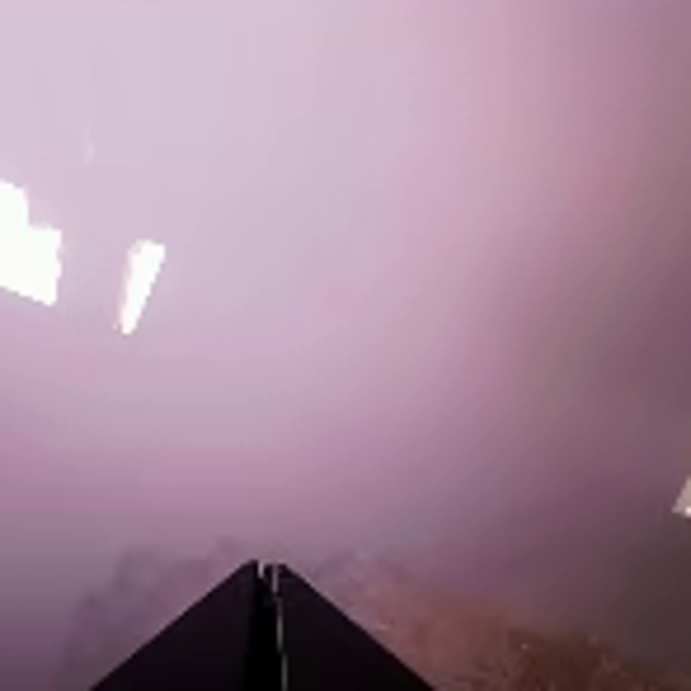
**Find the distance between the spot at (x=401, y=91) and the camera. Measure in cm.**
40.1 centimetres

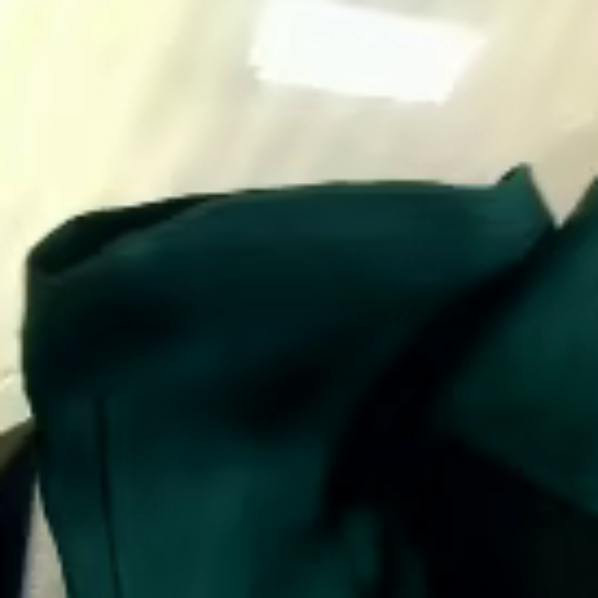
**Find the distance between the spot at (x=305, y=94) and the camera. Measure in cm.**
16.7 centimetres

